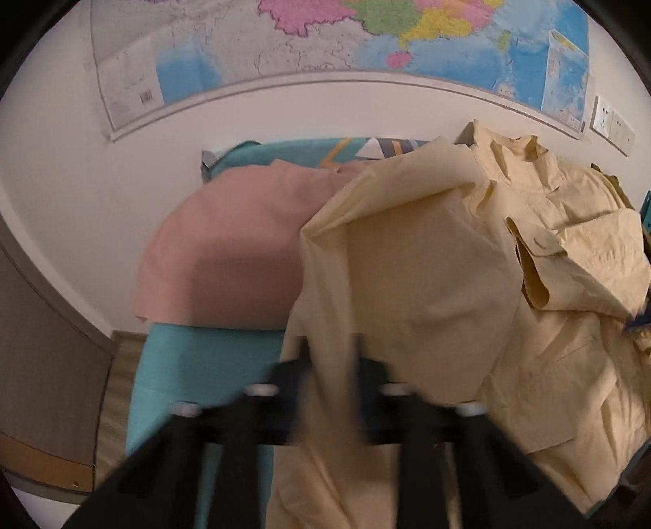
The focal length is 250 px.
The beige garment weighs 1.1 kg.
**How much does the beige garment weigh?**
1.1 kg

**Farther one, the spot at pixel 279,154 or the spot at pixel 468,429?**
The spot at pixel 279,154

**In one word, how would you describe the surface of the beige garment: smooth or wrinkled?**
Wrinkled

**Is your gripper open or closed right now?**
The gripper is open, with a gap between its two fingers.

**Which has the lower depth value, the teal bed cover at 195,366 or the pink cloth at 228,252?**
The teal bed cover

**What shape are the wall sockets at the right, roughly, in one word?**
Rectangular

